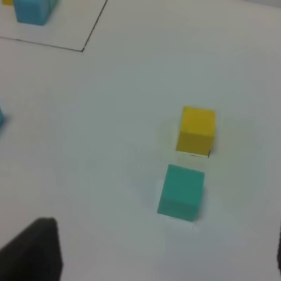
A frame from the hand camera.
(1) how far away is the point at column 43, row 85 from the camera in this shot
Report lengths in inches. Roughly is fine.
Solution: Somewhere near 19 in.
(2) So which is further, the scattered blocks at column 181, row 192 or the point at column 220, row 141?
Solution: The point at column 220, row 141 is further away.
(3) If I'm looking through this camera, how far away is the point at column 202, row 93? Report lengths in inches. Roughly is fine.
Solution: About 20 in from the camera.
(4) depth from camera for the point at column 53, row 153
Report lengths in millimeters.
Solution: I'd say 419 mm.
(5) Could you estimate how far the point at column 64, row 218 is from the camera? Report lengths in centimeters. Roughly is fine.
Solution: Roughly 37 cm from the viewpoint.
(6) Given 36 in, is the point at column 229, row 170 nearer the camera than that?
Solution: yes
